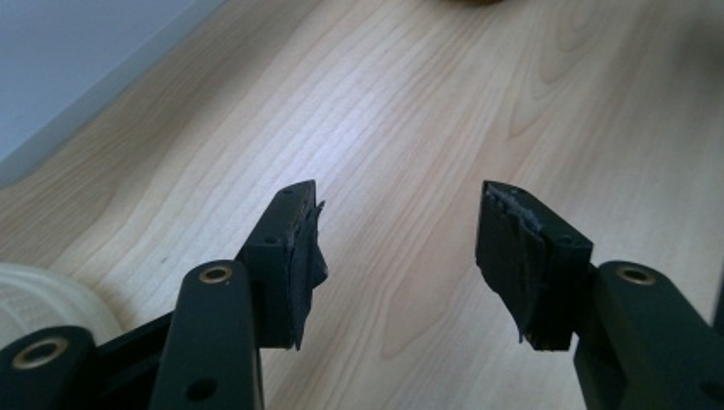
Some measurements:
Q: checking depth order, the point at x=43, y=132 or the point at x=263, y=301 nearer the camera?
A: Should be the point at x=263, y=301.
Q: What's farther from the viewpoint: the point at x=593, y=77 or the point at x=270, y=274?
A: That's the point at x=593, y=77.
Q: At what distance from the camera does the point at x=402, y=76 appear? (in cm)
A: Roughly 19.6 centimetres from the viewpoint.
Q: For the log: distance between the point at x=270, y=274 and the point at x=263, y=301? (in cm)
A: Roughly 0.6 centimetres in a straight line.
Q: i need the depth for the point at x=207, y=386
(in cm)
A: 4.9 centimetres, roughly.
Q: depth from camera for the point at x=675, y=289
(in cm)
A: About 6.6 centimetres from the camera.
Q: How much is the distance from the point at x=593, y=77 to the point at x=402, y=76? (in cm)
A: 11.9 centimetres or so.
